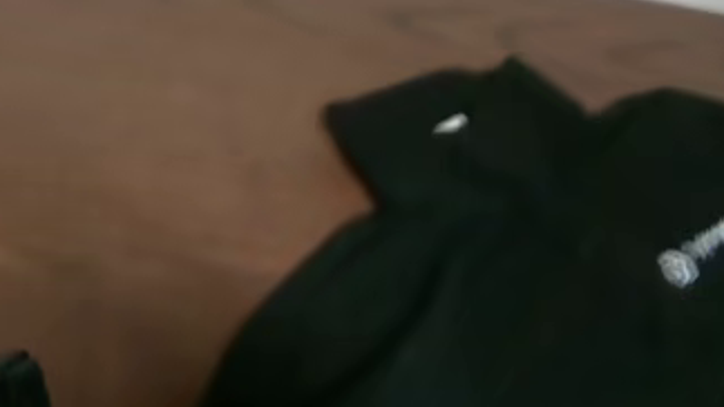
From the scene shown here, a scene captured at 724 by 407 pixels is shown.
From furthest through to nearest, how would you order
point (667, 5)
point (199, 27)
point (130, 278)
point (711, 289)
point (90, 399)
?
1. point (667, 5)
2. point (199, 27)
3. point (711, 289)
4. point (130, 278)
5. point (90, 399)

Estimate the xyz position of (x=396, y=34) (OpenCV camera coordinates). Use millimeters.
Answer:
(26, -128, 541)

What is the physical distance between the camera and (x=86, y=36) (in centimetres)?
45.7

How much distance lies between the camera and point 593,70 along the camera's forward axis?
0.58 meters

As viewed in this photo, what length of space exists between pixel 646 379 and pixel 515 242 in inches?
4.01

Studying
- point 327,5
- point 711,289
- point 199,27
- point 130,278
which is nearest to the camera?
point 130,278

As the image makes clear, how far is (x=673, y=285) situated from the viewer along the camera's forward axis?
44.3 cm

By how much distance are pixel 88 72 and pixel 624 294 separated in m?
0.35

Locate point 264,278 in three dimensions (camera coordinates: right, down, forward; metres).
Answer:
(-0.049, 0.037, 0.377)

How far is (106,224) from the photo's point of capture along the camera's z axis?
1.226 ft

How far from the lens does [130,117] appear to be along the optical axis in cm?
42.4

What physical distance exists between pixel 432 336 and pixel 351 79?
0.653 feet

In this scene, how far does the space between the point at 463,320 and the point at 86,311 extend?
185 mm

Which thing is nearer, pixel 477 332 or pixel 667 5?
pixel 477 332

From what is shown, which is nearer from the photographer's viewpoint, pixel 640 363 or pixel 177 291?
pixel 177 291

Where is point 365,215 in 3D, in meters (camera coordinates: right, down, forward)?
(0.002, 0.006, 0.417)

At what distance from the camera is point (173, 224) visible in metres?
0.38

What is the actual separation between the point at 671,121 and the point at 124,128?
1.267ft

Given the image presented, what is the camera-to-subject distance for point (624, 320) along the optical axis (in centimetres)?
41.4

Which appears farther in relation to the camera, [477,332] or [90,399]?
[477,332]

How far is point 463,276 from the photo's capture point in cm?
40.3

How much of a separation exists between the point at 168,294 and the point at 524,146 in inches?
9.78

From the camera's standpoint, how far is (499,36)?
0.57 metres
